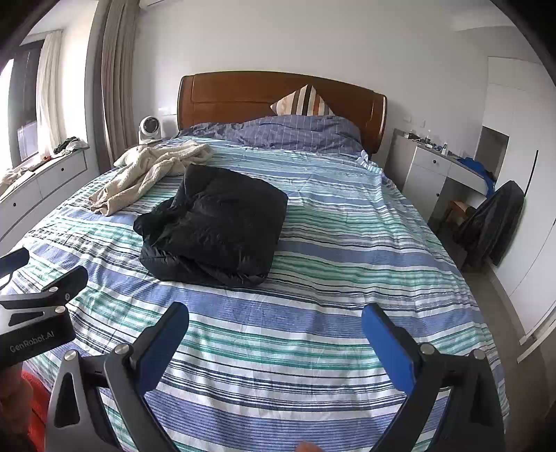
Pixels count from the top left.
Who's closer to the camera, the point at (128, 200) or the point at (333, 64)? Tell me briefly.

The point at (128, 200) is in front.

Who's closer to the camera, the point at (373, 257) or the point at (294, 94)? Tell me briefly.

The point at (373, 257) is in front.

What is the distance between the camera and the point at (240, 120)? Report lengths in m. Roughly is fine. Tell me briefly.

Estimated at 1.6 m.

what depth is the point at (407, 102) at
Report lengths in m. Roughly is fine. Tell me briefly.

Depth: 1.4 m.

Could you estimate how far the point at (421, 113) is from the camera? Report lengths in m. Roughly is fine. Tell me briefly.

1.4 m or so.

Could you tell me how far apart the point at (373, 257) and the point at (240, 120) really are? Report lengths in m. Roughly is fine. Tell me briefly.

The distance is about 1.6 m.

